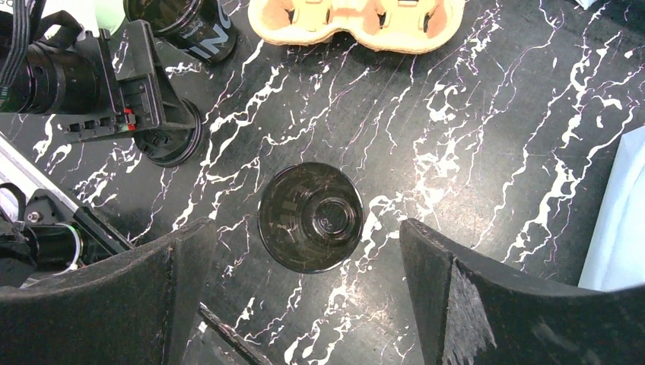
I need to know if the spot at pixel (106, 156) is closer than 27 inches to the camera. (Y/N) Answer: Y
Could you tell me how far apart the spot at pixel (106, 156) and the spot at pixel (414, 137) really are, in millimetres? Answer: That's roughly 397 millimetres.
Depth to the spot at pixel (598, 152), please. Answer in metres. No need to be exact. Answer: I'd say 0.30 metres.
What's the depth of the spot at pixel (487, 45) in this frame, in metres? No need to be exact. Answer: That's 0.33 metres.
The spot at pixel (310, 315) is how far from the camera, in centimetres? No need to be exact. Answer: Roughly 35 centimetres.
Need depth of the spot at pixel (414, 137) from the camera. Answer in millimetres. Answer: About 342 millimetres from the camera.
